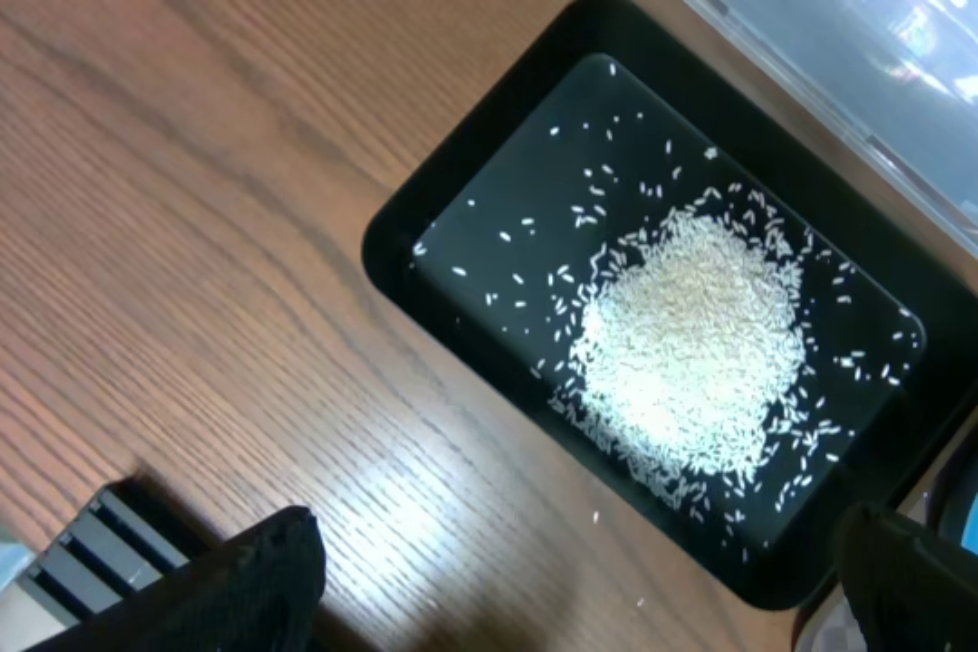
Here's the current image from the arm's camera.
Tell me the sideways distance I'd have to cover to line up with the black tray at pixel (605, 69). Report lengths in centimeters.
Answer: 1.6 cm to the right.
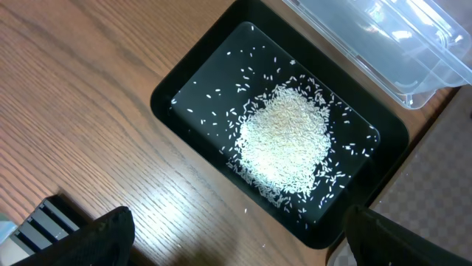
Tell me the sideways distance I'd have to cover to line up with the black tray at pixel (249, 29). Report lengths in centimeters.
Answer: 1.6 cm to the right.
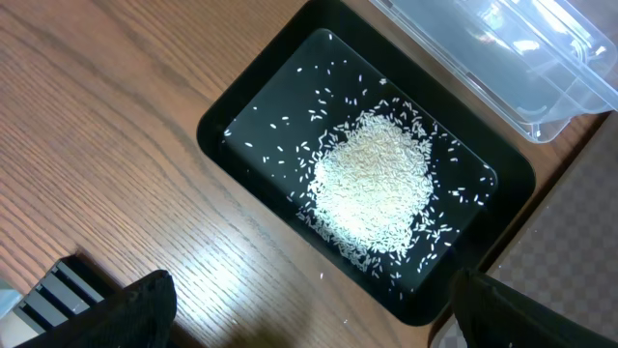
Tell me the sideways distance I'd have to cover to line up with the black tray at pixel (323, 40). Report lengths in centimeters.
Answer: 1.2 cm to the right.
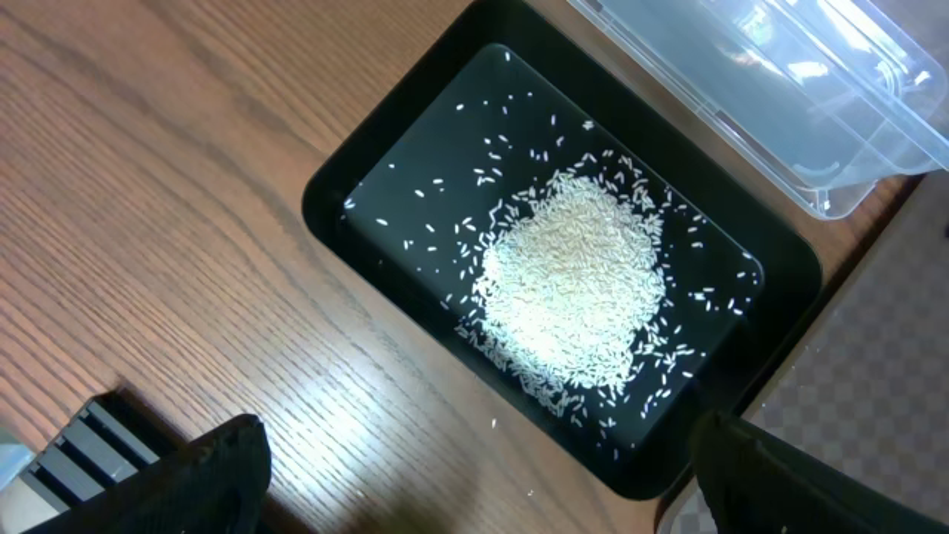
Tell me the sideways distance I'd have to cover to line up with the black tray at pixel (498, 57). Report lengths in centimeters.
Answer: 1.4 cm to the right.
